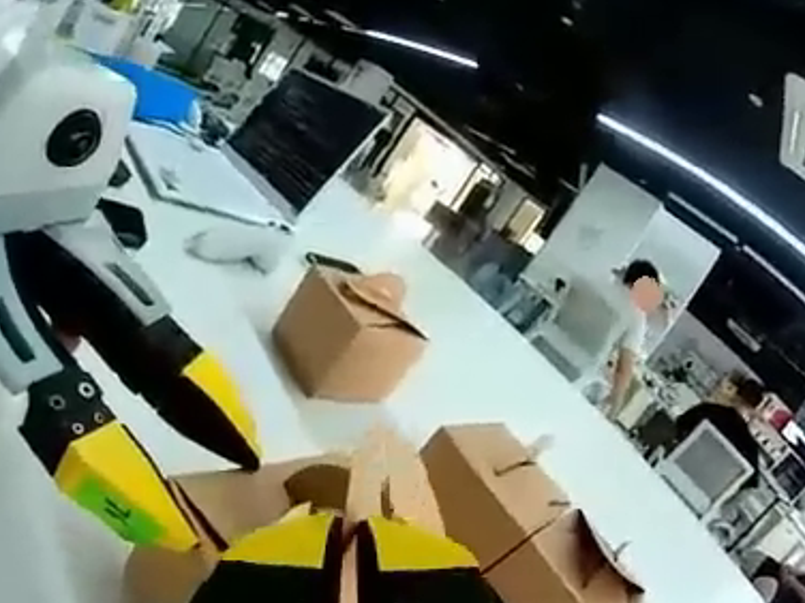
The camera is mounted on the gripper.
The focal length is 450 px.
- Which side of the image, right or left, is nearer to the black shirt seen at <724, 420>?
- right
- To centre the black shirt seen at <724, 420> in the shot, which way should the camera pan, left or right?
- right
